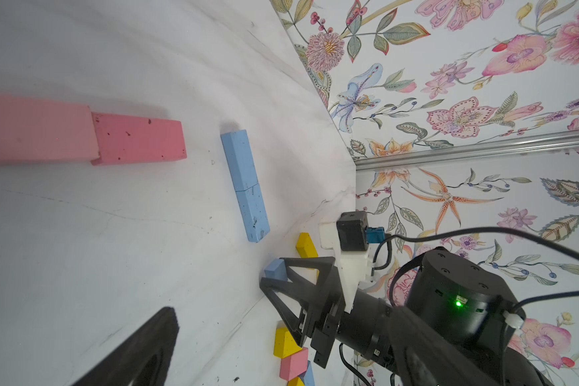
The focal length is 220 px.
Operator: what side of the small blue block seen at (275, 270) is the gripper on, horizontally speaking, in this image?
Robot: right
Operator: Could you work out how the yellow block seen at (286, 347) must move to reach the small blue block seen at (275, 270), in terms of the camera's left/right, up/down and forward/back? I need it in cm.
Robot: left 1.4 cm, up 10.3 cm, back 2.0 cm
